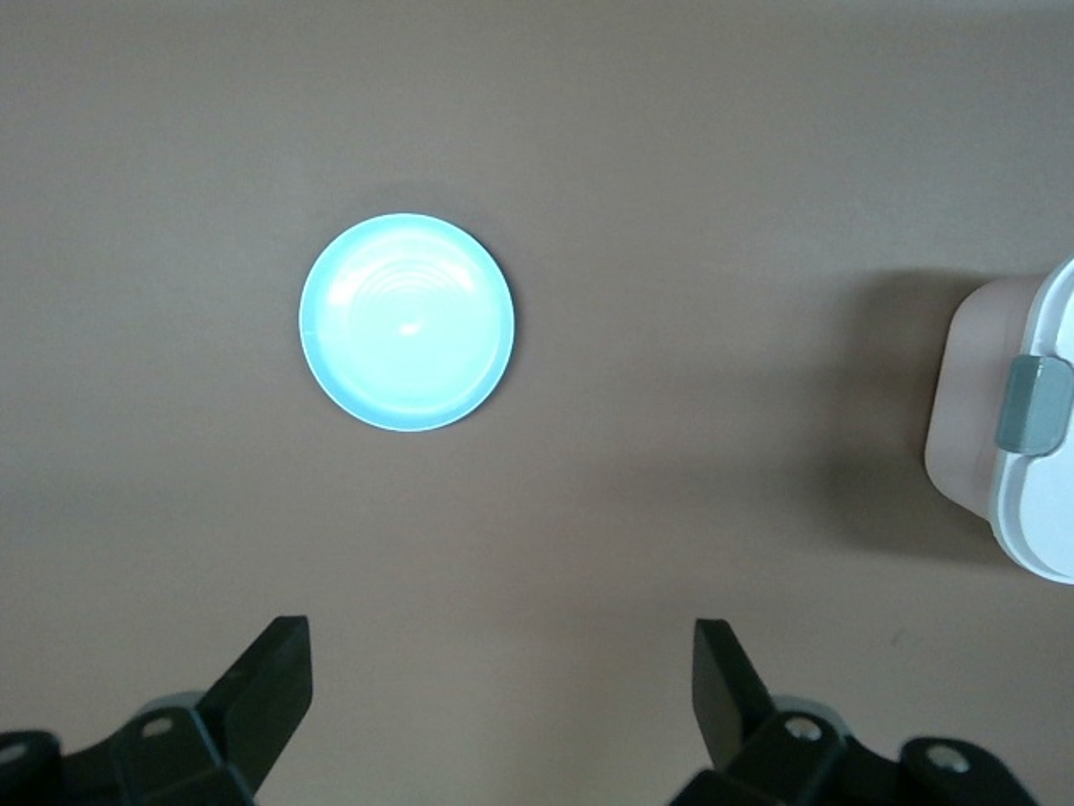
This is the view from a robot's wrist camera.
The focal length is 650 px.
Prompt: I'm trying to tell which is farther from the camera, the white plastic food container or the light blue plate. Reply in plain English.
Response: That would be the light blue plate.

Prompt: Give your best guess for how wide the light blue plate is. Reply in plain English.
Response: Somewhere near 18.7 cm.

